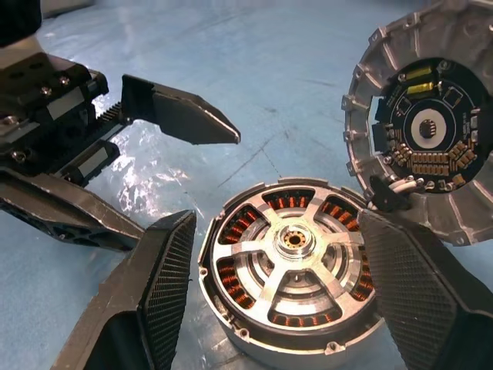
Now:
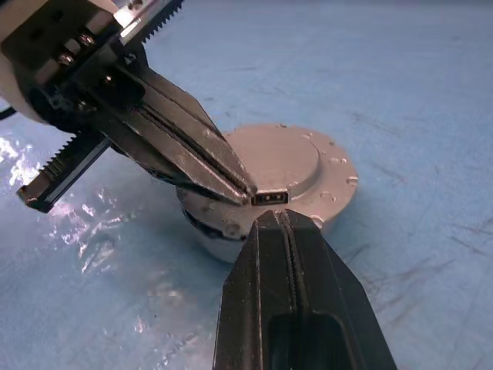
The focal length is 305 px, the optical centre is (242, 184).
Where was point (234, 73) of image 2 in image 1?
[310, 91]
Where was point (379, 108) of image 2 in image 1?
hidden
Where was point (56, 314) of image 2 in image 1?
[54, 323]
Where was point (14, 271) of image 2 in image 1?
[32, 255]
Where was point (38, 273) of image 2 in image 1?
[52, 266]
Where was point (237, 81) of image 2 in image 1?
[311, 102]
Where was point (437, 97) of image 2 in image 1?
out of view
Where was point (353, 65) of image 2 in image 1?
hidden
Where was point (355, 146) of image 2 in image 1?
hidden
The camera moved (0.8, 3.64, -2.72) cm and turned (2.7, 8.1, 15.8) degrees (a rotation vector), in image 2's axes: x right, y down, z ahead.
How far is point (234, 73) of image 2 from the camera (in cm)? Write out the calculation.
Match in image 1: (310, 91)
Lens distortion: small
With the camera's turn undone = (310, 91) rotated by (-2.7, -8.1, -15.8) degrees = (241, 99)
Parallax in y = 99 - 73 = 26 px
Pixels from centre = 99 - 184 = -85 px
Depth = (focal length × move down - pixels from centre × move ahead) / parallax = (305 × 3.64 - (-85) × (-2.72)) / 26 = (1110.2 - 231.2) / 26 = 879 / 26 = 33.8 cm
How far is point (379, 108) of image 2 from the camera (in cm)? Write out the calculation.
Match in image 1: hidden, so can't triangulate
Estimated depth ≈ 24.0 cm
